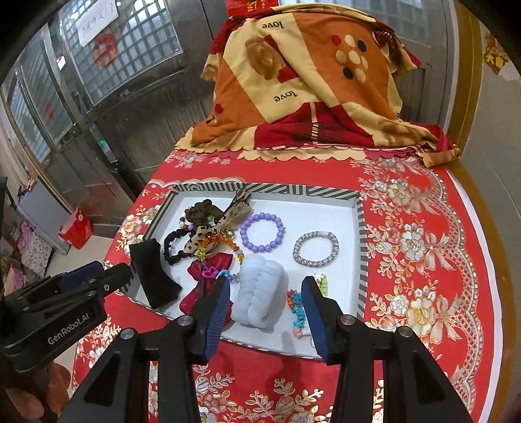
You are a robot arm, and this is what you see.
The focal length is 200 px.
### What gripper opening do I need for the white fluffy clip @ (259, 275) in centimeters? Reply in plain English.
The breadth of the white fluffy clip @ (259, 275) is about 4.0 cm.

### Given the red floral cloth @ (427, 269) and the orange blanket @ (299, 75), return the one closer to the camera. Reply in plain English.
Looking at the red floral cloth @ (427, 269) and the orange blanket @ (299, 75), the camera sits closer to the red floral cloth.

### Can you tell how far the black scrunchie @ (172, 260) is from the camera in centimeters? Reply in plain English.
In this image, the depth of the black scrunchie @ (172, 260) is roughly 28.8 cm.

### Q: distance between the red floral cloth @ (427, 269) and the black scrunchie @ (172, 260) in centimeters? Reply in plain English.
Measured point to point, the red floral cloth @ (427, 269) and the black scrunchie @ (172, 260) are 38.5 cm apart.

